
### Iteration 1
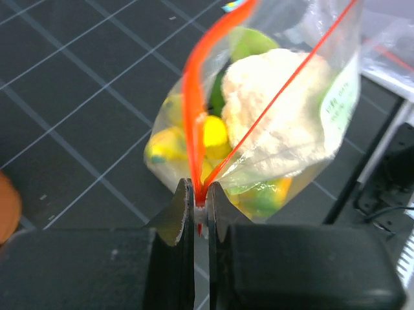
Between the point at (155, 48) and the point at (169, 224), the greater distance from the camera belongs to the point at (155, 48).
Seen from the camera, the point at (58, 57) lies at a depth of 0.416 m.
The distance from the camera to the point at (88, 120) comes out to 0.385 m.

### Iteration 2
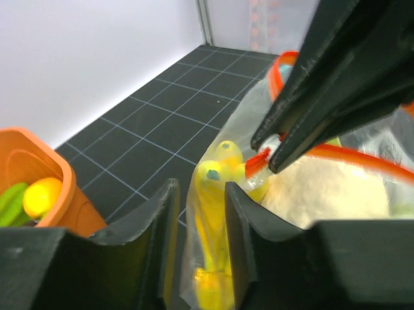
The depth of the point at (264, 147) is 0.136 m.
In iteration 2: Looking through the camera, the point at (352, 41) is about 0.111 m away.
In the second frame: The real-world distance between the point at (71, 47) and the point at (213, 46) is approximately 0.448 m.
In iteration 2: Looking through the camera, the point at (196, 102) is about 0.642 m away.
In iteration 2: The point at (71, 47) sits 0.598 m from the camera.
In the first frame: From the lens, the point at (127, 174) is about 0.365 m away.
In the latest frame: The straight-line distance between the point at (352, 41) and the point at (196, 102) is 0.545 m.
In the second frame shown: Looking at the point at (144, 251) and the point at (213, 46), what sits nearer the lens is the point at (144, 251).
